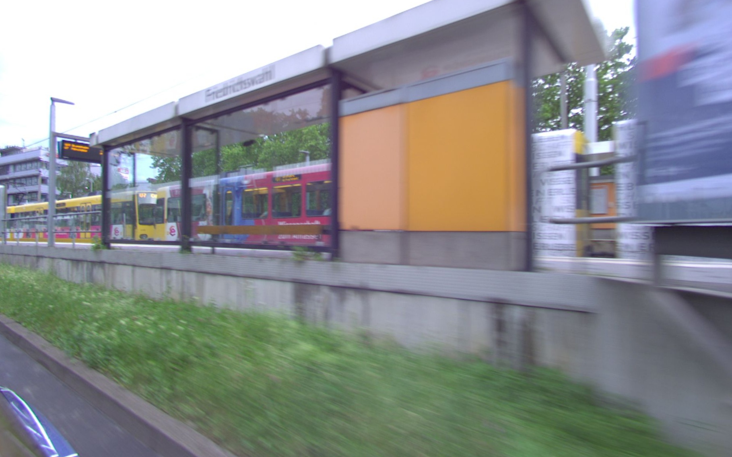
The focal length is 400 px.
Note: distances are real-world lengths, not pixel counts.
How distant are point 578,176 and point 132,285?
8148mm

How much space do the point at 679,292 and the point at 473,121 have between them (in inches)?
84.4

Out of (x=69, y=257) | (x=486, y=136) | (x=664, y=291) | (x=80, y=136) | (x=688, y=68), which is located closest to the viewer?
(x=688, y=68)

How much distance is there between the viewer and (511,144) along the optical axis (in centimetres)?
364

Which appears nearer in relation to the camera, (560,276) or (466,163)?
(560,276)

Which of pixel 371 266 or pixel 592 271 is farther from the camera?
pixel 371 266

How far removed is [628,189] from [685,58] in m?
0.72

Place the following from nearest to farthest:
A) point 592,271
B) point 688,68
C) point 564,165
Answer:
point 688,68
point 592,271
point 564,165

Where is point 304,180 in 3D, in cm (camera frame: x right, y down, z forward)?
(-202, -155, 1319)

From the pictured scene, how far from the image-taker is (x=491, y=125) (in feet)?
12.2

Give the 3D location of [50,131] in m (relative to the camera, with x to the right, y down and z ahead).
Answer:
(-9.02, -2.69, 11.19)

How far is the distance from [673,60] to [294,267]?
13.7 feet

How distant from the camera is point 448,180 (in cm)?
400

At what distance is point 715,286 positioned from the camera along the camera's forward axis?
2288 mm

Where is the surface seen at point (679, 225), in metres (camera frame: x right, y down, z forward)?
(1.73, -0.02, 2.26)

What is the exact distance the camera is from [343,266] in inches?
186

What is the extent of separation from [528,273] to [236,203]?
44.2ft

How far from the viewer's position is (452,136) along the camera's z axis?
13.0 feet

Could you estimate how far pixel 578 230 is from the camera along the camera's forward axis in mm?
3351

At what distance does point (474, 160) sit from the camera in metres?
3.84

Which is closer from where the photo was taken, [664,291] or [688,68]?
[688,68]

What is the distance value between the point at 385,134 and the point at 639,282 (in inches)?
107

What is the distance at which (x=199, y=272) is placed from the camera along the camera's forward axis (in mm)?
6647
